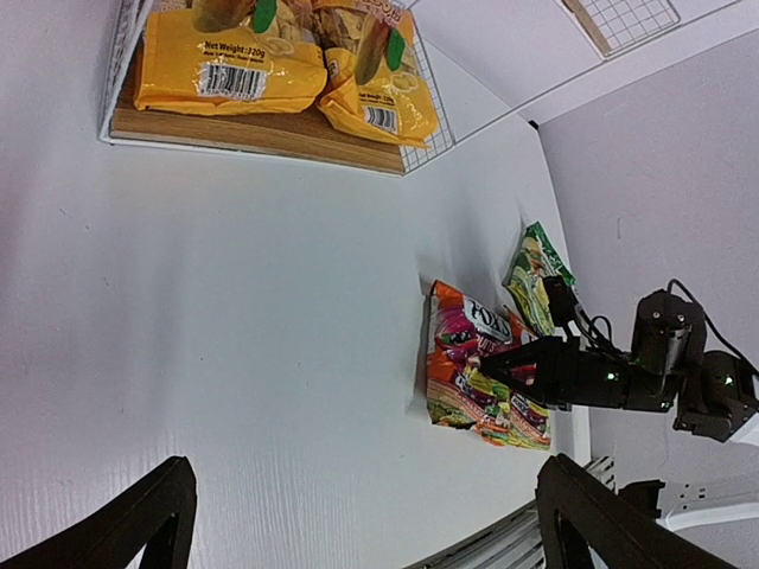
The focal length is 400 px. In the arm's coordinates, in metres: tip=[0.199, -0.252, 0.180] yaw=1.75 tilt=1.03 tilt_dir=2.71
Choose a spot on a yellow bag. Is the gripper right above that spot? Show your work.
Yellow bag: pixel (217, 56)
Where the gripper would land: (167, 433)
Offset right in the image ≈ -0.032 m (measured parallel to the ground, though from here the point appears right of the landing spot)
Offset up in the image ≈ 0.223 m
Image right, in the arm's axes = (cos(yaw), sin(yaw)) = (cos(1.75), sin(1.75)) = (-0.178, 0.984)
Image up, in the arm's axes = (-sin(yaw), cos(yaw)) = (-0.984, -0.178)
Move = offset right × image right + offset up × image up = -0.032 × (-0.178, 0.984) + 0.223 × (-0.984, -0.178) = (-0.214, -0.071) m
Target = tip + move = (0.199, -0.252) + (-0.214, -0.071) = (-0.015, -0.323) m
Length of the move = √((-0.214)² + (-0.071)²) = 0.225 m
Lined up (within 0.02 m)? 0.225 ≥ 0.02, so no
